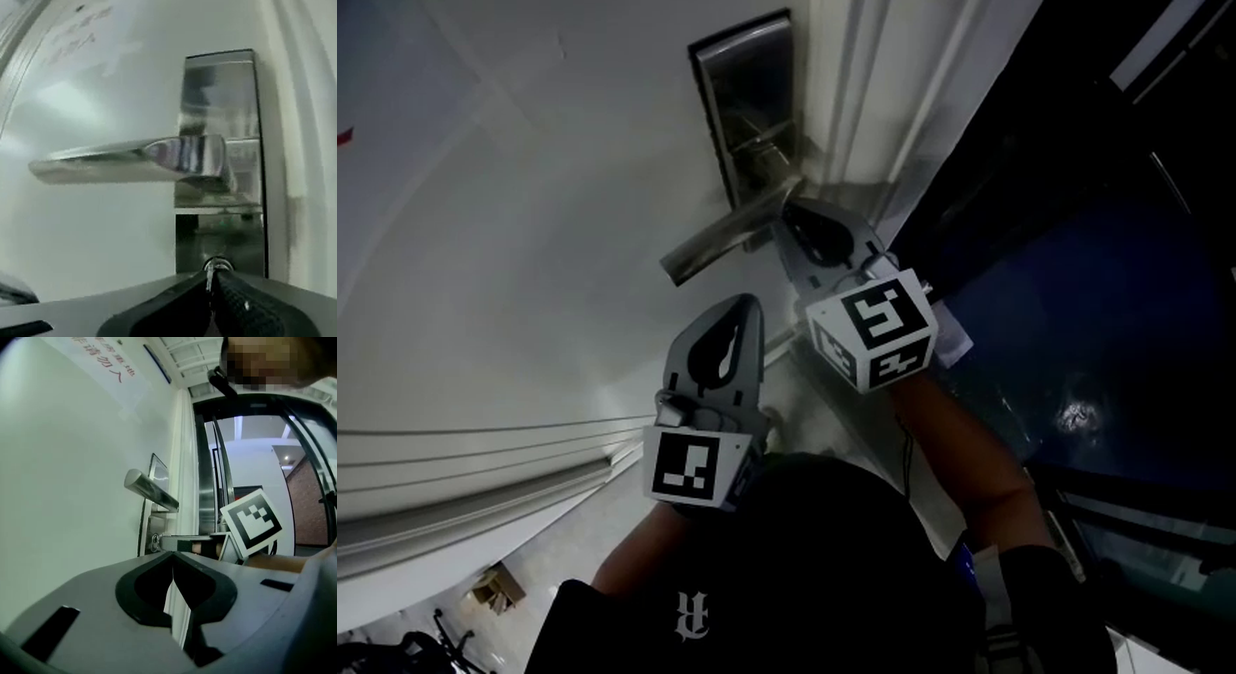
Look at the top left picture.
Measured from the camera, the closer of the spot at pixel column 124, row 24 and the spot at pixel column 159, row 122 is the spot at pixel column 159, row 122.
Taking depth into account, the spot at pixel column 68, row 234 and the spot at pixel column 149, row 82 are 187 mm apart.
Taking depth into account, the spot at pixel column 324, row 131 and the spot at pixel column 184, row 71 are 142 mm apart.
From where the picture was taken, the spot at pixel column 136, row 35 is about 231 mm away.
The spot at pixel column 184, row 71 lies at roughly 176 mm from the camera.
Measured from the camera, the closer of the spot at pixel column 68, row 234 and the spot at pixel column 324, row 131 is the spot at pixel column 324, row 131.
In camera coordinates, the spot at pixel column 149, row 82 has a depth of 193 mm.
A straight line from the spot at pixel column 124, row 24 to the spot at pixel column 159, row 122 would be 208 mm long.
